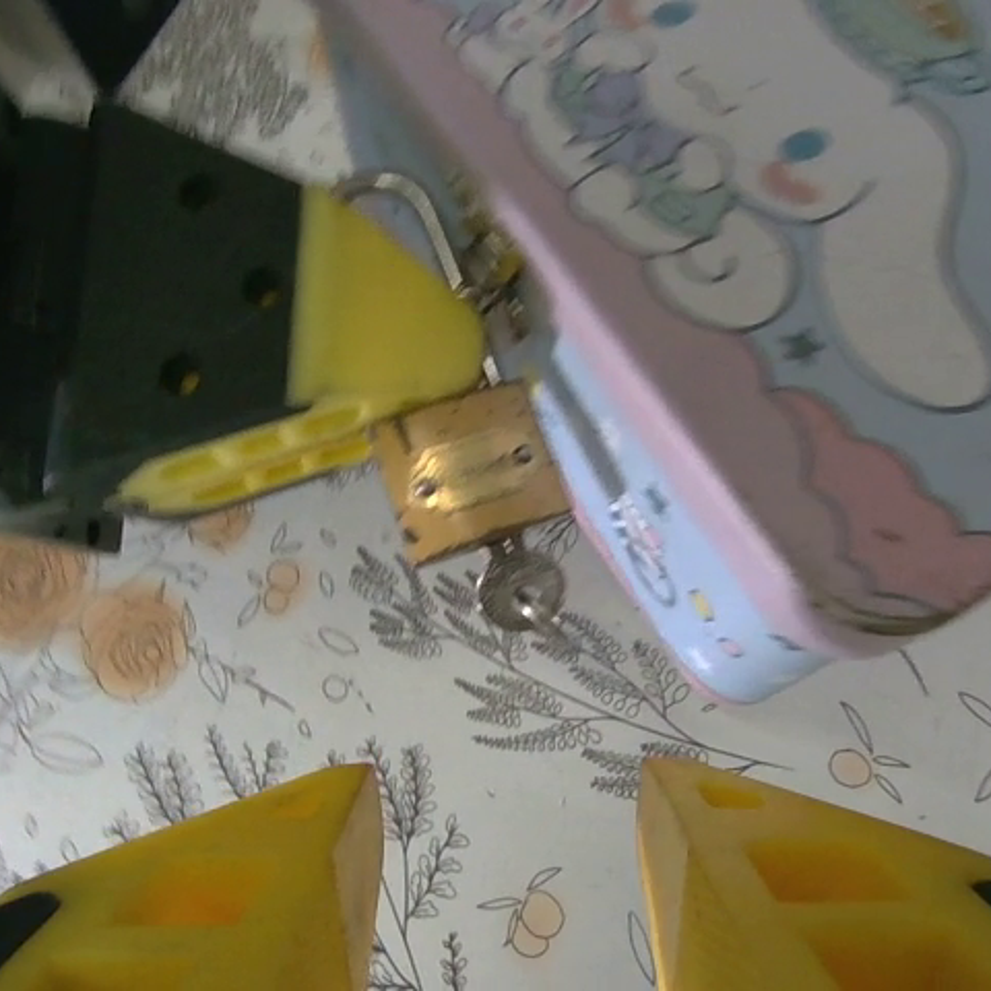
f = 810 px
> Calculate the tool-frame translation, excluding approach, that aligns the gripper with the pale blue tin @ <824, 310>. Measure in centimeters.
Right by 4.3cm, up by 4.8cm
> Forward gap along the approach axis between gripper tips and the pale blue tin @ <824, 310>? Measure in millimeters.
40mm
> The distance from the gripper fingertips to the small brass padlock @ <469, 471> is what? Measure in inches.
2.3in
